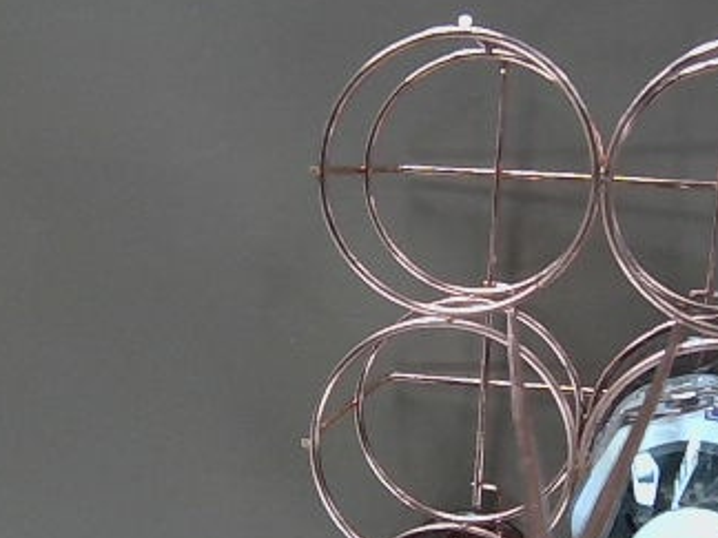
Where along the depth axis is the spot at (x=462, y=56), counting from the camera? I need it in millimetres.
435 millimetres
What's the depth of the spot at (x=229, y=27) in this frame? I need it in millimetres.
452 millimetres
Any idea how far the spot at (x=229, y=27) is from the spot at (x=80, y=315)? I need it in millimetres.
142 millimetres
